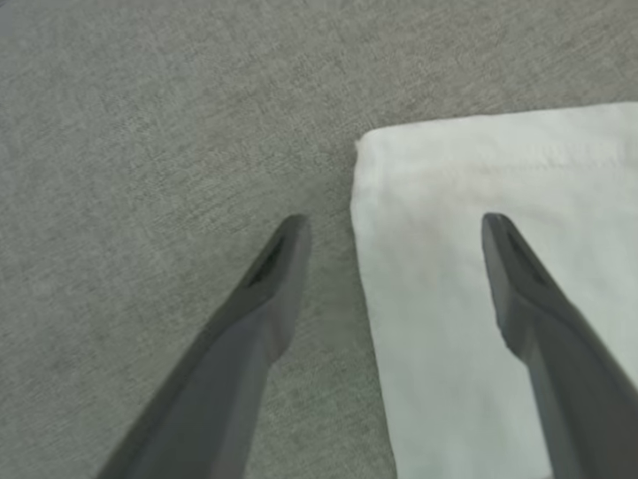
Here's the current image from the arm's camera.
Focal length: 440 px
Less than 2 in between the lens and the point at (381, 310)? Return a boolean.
False
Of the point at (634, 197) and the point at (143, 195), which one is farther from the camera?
The point at (143, 195)
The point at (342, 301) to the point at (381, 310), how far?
0.5 in
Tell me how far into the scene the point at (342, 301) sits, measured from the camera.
5.2 in
